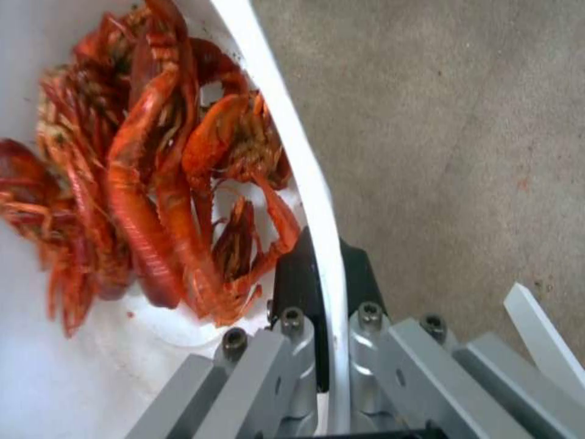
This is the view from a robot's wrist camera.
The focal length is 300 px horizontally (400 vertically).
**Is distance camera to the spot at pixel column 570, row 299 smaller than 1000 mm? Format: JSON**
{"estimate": true}

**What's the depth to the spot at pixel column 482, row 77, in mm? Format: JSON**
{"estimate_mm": 595}

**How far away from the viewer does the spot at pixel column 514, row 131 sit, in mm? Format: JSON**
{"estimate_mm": 600}

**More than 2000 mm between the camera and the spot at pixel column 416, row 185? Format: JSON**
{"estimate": false}

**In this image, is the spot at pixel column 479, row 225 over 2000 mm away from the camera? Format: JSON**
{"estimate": false}

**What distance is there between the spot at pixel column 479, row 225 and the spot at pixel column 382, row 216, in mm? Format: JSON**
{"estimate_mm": 204}

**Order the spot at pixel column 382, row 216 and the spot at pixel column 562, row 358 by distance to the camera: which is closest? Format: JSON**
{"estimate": "spot at pixel column 562, row 358"}

